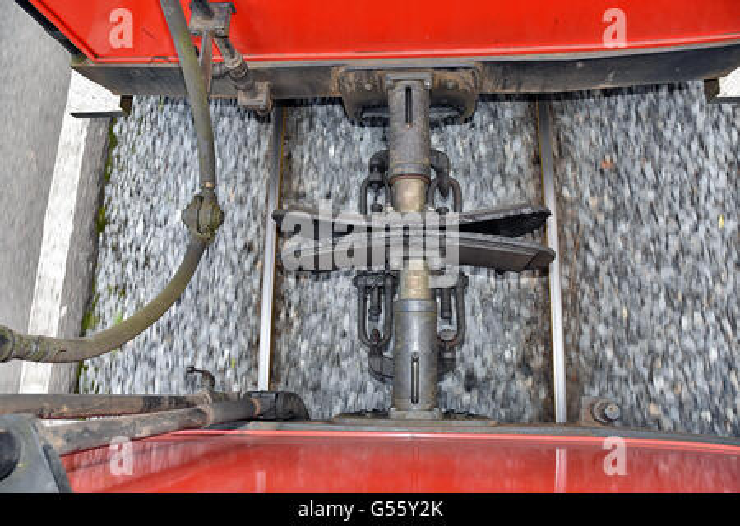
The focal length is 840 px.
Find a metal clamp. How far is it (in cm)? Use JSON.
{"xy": [203, 216], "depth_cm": 186.4}
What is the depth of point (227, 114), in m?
2.457
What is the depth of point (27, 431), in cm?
110.8
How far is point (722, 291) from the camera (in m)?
2.116
